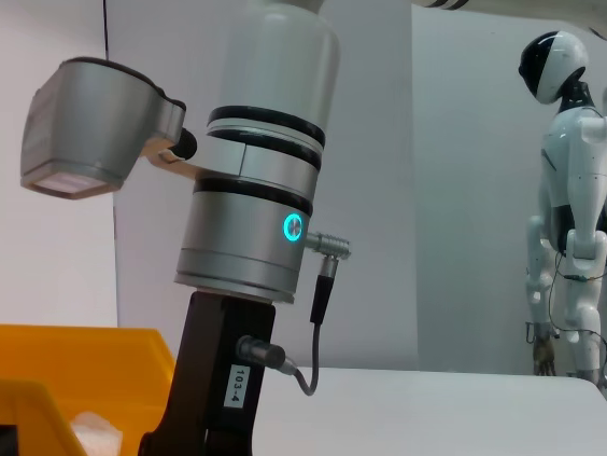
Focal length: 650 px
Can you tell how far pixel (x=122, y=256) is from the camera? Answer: I'd estimate 0.88 m.
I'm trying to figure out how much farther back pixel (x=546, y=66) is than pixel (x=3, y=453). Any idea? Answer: Estimated 1.62 m.
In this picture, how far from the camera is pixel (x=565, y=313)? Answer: Maybe 1.79 m.
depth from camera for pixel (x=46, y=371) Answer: I'd say 0.54 m.
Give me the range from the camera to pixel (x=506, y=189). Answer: Approximately 2.67 m.
